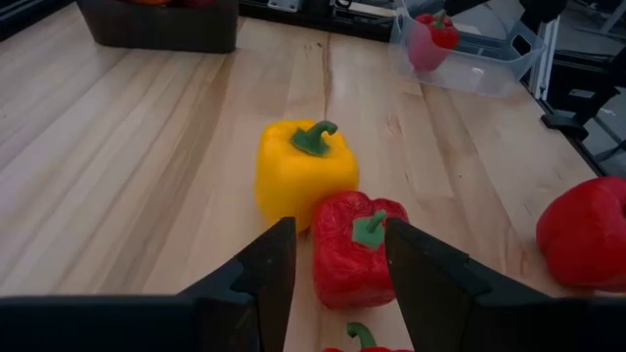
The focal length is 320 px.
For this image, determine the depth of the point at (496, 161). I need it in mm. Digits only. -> 364
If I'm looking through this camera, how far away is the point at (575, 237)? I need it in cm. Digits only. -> 23.4
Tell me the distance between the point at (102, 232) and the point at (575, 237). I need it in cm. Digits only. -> 34.9
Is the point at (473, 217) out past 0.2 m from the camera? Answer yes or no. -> yes
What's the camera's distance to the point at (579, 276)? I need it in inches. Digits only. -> 9.3
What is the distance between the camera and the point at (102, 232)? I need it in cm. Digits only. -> 22.7
